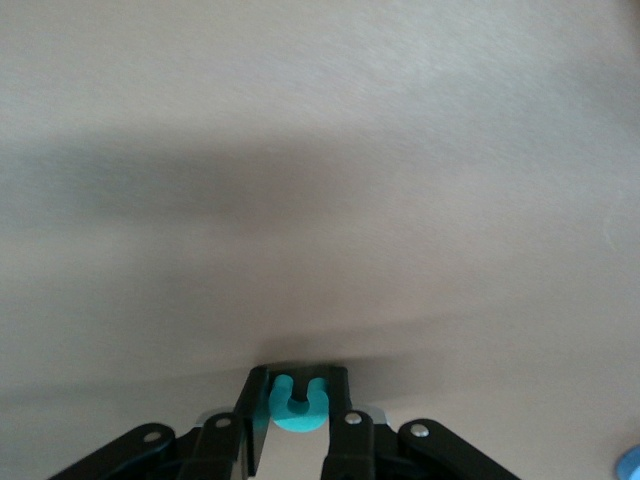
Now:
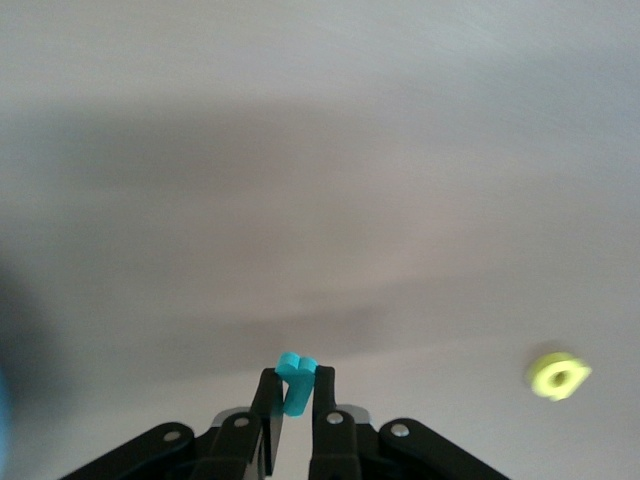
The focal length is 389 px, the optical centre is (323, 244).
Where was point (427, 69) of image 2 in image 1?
[82, 285]
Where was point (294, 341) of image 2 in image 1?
out of view
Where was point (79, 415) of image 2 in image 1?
out of view
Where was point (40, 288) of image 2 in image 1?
out of view
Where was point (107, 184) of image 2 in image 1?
out of view
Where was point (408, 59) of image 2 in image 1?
[58, 278]
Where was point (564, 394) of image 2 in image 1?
out of view
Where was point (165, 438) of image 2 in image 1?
on the gripper
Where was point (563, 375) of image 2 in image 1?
out of view
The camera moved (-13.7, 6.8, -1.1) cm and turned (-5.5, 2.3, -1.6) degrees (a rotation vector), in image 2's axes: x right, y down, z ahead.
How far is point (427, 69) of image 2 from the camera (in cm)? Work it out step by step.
In image 1: (82, 285)
Lens distortion: small
With the camera's turn undone = (82, 285) rotated by (5.5, -2.3, 1.6) degrees = (60, 241)
Parallax in x = 60 - 427 = -367 px
Pixels from centre = 60 - 323 = -263 px
Depth = (focal length * move right - pixels from centre * move ahead) / parallax = (389 * (-13.7) - (-263) * (-1.1)) / (-367) = (-5329.3 - 289.3) / (-367) = -5618.6 / (-367) = 15.3 cm
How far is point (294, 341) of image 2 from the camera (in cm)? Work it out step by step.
In image 1: out of view, so can't triangulate
Depth by eye: about 19.4 cm
